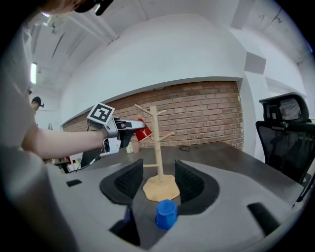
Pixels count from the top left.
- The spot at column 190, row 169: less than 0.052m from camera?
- no
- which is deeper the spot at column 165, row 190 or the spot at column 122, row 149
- the spot at column 122, row 149
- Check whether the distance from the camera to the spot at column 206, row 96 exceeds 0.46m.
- yes
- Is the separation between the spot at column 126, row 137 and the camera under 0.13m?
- no
